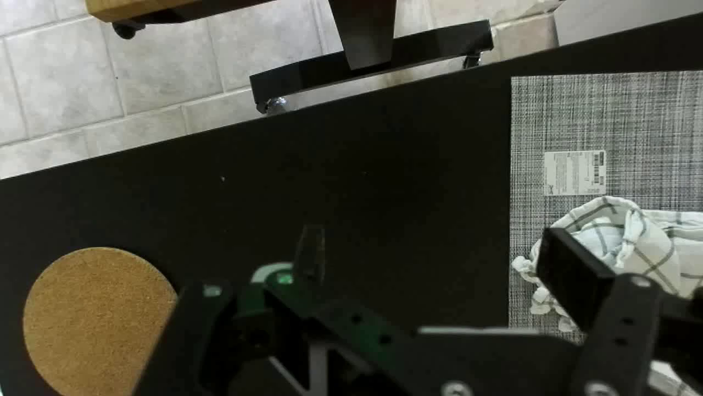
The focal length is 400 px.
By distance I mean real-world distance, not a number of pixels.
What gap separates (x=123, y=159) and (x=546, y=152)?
45.0cm

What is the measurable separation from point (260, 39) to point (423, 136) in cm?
87.3

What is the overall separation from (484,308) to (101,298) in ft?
1.40

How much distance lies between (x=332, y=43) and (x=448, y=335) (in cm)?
112.3

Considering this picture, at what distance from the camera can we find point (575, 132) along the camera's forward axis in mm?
403

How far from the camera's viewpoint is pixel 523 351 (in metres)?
0.09

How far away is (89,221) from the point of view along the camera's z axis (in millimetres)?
454

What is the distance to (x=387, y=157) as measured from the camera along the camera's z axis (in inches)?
16.57

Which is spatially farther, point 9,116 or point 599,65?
point 9,116

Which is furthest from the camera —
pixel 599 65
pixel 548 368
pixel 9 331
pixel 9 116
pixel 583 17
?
pixel 9 116

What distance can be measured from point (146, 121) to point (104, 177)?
0.83 metres

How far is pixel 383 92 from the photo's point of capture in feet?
1.36

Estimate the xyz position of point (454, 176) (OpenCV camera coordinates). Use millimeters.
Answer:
(104, -24, 417)

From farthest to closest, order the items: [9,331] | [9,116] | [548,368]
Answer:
[9,116] > [9,331] > [548,368]

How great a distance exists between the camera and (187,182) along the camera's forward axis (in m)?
0.44

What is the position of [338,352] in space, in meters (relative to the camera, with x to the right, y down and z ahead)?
(-0.004, 0.034, 0.089)

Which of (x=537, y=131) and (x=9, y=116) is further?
(x=9, y=116)

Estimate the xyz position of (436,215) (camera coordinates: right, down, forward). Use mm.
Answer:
(87, 17, 422)

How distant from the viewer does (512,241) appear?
1.369 feet

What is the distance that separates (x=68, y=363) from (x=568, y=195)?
1.912ft

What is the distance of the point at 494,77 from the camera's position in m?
0.41

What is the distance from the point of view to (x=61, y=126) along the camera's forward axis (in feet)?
3.94

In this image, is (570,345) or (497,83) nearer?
(570,345)
